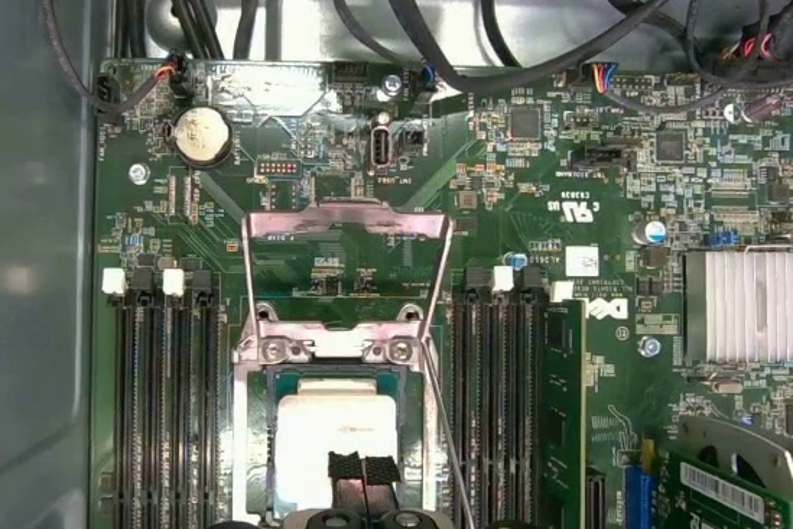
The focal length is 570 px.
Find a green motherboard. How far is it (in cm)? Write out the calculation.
Location: (519, 231)
Opposite edges: (94, 320), (718, 320)
Size in the image = 718 - 94 = 624 px
Physical size ≈ 23.3 cm
Depth = focal length · physical size / size in the image = 570 · 23.3 / 624 = 21.3 cm
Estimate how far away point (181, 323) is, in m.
0.210
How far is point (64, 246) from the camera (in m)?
0.194
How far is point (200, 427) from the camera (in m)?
0.210
